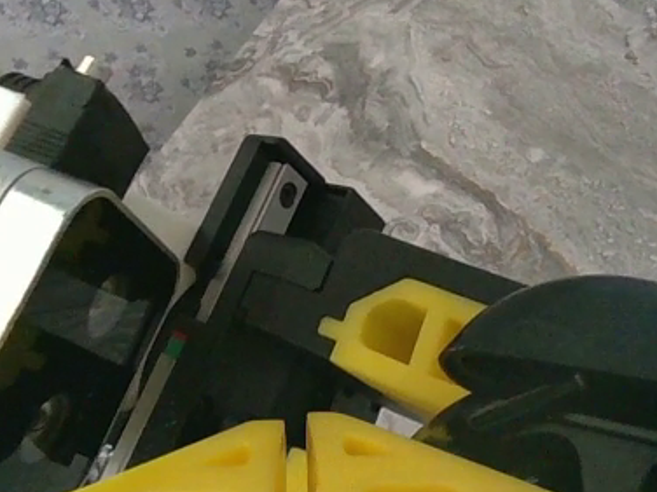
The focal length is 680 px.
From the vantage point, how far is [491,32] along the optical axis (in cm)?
49.3

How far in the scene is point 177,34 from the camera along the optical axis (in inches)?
27.05

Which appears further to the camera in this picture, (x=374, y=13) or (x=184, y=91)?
(x=184, y=91)

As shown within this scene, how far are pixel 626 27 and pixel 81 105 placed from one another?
1.390 ft

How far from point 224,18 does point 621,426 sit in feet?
2.25

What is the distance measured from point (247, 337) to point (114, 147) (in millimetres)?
51

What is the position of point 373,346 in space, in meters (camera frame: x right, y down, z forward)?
(0.008, 0.017, 0.121)

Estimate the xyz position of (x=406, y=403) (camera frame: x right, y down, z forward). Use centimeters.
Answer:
(1.3, 2.6, 11.8)

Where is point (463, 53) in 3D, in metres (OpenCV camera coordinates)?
(0.100, -0.143, 0.500)

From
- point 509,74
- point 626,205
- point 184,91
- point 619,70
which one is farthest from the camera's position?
point 184,91

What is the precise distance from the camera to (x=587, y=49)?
44.0cm

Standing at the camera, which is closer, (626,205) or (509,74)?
(626,205)

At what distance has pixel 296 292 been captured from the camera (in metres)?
0.13

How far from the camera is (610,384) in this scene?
0.297 ft

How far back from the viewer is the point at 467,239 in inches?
16.89

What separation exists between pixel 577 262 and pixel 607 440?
30.6 cm

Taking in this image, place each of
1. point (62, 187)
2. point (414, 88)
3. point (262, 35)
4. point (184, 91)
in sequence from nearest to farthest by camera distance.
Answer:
point (62, 187), point (414, 88), point (262, 35), point (184, 91)

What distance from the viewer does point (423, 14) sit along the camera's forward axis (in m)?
0.54

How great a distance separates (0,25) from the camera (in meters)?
0.59

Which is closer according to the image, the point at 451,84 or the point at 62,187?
the point at 62,187

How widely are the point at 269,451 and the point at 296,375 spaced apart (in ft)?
0.18

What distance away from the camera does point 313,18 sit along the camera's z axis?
627 millimetres
